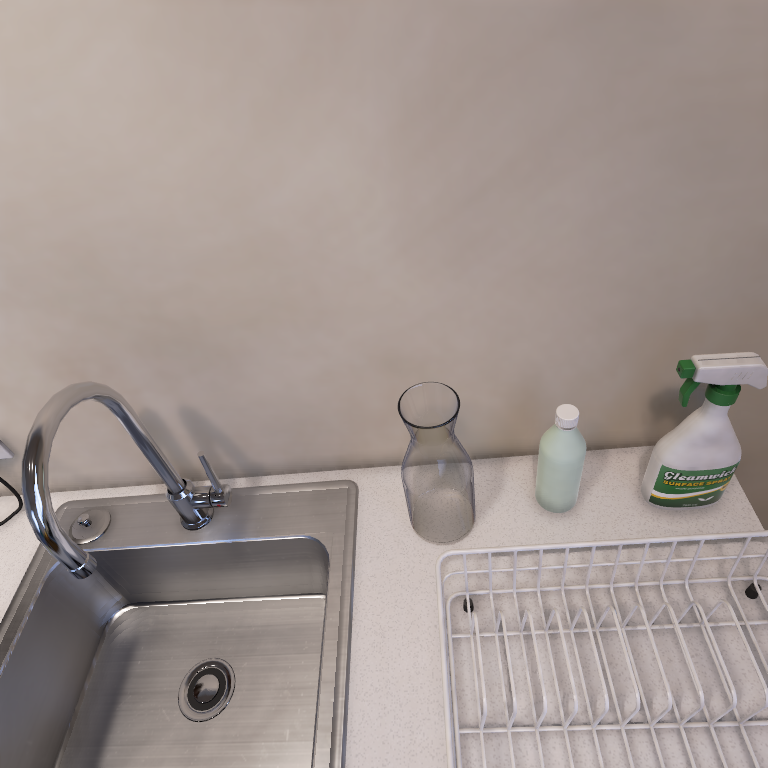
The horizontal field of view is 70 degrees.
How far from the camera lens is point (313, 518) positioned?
85.0 cm

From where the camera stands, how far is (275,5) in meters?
0.455

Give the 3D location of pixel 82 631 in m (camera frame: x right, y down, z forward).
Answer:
(-0.496, 0.407, 0.902)

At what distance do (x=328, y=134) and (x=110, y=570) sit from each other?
0.775m

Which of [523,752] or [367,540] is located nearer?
[523,752]

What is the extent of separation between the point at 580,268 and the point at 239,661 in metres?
0.781

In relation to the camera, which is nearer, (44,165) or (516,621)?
(44,165)

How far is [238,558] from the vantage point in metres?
0.874

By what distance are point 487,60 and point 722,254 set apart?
34.9 centimetres

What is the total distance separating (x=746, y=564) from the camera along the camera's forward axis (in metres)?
0.711

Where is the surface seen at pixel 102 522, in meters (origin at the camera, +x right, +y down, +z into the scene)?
(-0.458, 0.225, 0.892)

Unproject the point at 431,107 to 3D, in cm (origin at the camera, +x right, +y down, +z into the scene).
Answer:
(4.4, -25.7, 51.1)

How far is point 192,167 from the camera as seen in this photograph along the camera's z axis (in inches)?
21.77

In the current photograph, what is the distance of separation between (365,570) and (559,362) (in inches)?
15.60

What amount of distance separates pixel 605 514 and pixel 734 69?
556 mm

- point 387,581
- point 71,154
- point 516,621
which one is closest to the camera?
point 71,154

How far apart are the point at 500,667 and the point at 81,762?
649 millimetres

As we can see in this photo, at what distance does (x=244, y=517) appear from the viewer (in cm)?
86.9

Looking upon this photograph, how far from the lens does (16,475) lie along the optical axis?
933mm

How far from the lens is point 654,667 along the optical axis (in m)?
0.643

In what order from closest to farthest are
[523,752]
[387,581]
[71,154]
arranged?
[71,154]
[523,752]
[387,581]

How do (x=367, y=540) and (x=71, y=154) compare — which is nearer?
(x=71, y=154)

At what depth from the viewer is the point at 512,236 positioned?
605 mm
